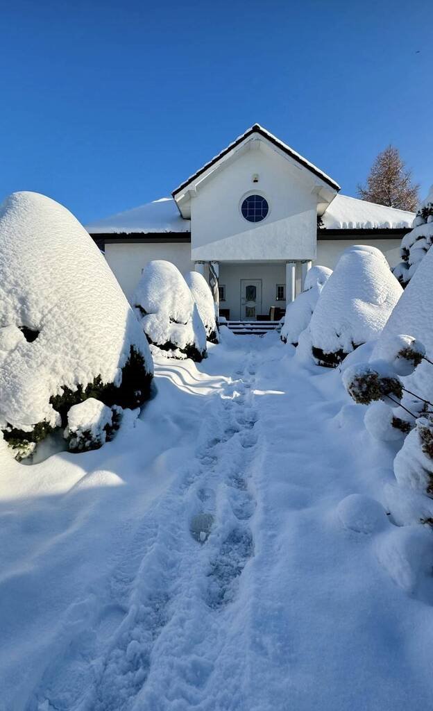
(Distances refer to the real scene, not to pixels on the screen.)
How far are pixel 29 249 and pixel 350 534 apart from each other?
3.91 m

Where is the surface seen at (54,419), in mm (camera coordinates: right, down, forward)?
(-1508, 597, 3104)

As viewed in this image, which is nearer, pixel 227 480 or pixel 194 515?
pixel 194 515

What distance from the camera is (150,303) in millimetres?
7434

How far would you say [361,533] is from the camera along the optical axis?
2.03 m

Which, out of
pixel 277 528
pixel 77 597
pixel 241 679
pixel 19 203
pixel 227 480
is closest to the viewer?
pixel 241 679

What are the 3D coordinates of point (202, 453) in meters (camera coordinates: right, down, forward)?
(-0.14, 1.01, 3.46)

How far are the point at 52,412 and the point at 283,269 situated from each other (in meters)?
17.0

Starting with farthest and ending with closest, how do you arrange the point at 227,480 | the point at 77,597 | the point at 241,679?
the point at 227,480
the point at 77,597
the point at 241,679

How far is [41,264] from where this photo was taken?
3.54m

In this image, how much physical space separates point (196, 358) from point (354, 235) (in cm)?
1258

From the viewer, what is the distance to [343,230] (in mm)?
15969

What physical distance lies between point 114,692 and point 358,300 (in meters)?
6.19

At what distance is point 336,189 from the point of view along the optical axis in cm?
1456

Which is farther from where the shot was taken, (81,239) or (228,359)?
(228,359)

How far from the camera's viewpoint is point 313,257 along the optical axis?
49.9ft

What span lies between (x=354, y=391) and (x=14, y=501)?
8.38 ft

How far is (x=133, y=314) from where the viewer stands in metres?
4.43

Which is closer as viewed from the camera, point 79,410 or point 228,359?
point 79,410

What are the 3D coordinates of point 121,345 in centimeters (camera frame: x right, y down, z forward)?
(-106, -11, 375)

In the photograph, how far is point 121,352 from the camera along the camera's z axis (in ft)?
12.2

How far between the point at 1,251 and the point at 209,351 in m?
6.55

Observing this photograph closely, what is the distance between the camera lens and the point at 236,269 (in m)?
18.6
